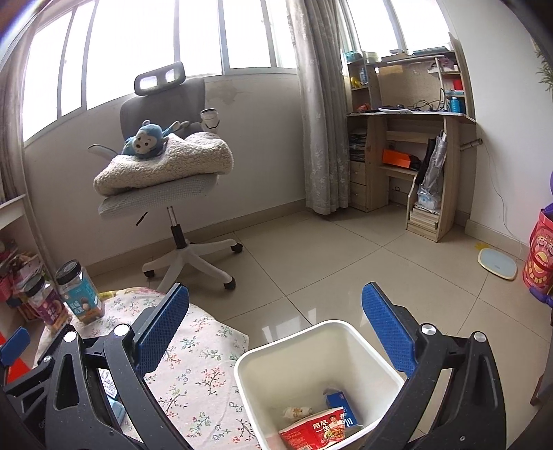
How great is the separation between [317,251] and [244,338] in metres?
0.729

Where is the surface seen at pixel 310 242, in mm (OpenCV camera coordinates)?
(188, 91, 1188)

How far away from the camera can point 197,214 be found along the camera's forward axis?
132.0 cm

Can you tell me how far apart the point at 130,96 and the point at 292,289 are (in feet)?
4.618

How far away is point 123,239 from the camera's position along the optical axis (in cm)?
112.2

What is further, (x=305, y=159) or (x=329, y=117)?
(x=305, y=159)

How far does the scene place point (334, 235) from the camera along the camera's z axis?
1219 millimetres

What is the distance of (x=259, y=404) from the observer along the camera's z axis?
11.15 inches

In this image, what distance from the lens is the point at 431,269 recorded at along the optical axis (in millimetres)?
785

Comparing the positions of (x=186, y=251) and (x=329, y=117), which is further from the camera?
(x=329, y=117)

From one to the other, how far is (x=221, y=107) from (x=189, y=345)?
1.297m

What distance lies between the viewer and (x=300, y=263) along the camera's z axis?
101.4 centimetres

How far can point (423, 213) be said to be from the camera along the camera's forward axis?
1.015 m

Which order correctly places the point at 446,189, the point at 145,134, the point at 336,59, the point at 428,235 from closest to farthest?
the point at 145,134 < the point at 446,189 < the point at 428,235 < the point at 336,59

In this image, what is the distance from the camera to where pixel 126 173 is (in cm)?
56.9

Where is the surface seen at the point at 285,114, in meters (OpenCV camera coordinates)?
(0.061, -0.794, 1.366)

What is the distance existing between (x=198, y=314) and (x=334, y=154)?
1.217 meters
